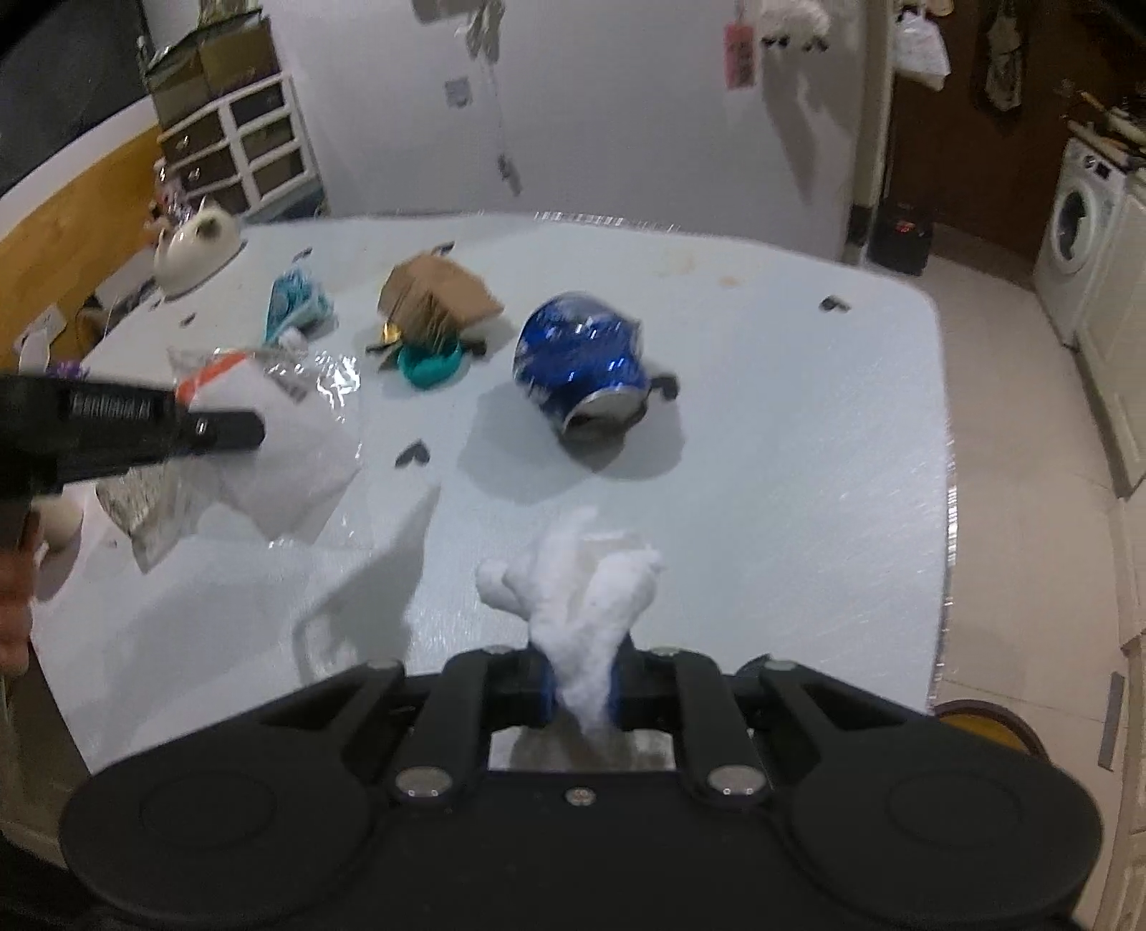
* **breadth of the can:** 0.08 meters
